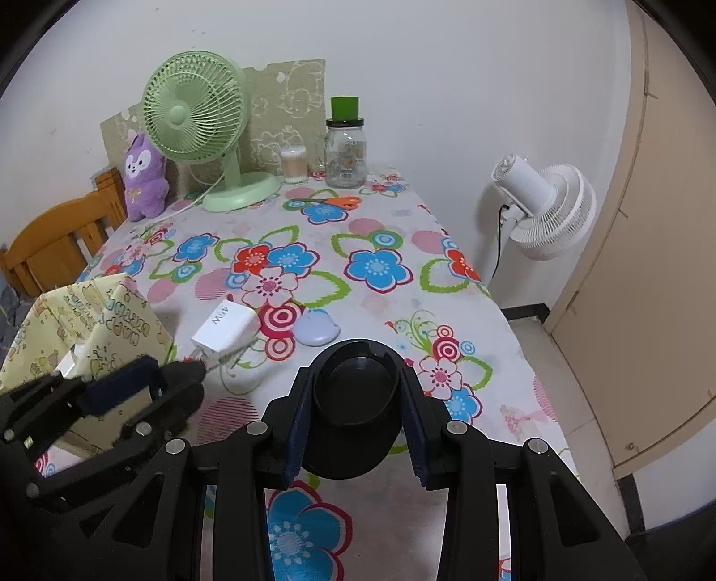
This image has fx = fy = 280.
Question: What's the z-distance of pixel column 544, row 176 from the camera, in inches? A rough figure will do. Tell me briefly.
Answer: Looking through the camera, pixel column 544, row 176 is about 21 in away.

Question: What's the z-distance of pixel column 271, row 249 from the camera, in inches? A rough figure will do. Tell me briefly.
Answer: Looking through the camera, pixel column 271, row 249 is about 14 in away.

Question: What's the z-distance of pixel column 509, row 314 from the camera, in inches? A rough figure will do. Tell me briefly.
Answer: Looking through the camera, pixel column 509, row 314 is about 46 in away.

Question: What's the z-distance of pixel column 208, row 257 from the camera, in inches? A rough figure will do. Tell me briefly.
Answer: Looking through the camera, pixel column 208, row 257 is about 14 in away.

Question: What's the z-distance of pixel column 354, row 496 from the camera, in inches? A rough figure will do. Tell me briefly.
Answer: Looking through the camera, pixel column 354, row 496 is about 6 in away.

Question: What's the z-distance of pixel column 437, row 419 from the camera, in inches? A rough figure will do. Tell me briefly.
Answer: Looking through the camera, pixel column 437, row 419 is about 3 in away.

